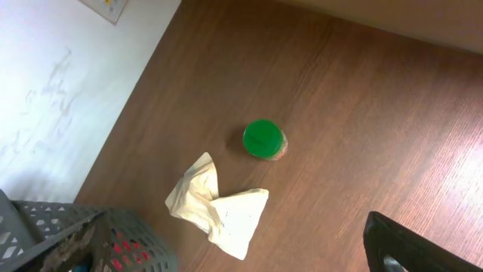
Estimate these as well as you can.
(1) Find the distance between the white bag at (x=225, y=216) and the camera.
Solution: 45.5 cm
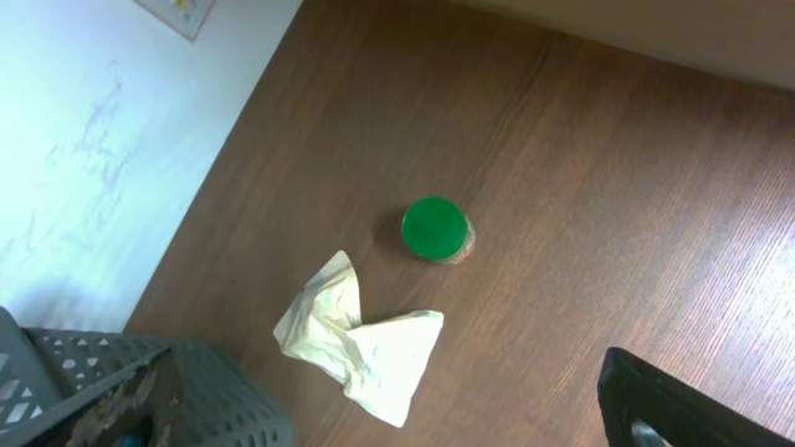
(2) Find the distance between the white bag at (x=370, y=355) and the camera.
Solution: 45.5 cm
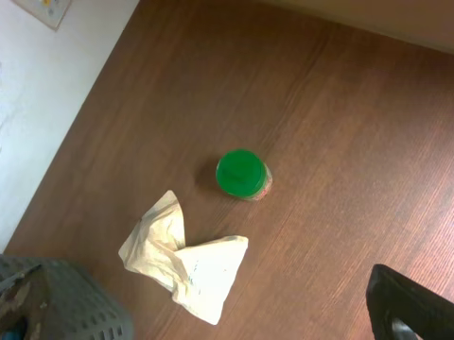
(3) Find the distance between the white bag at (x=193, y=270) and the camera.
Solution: 45.5 cm
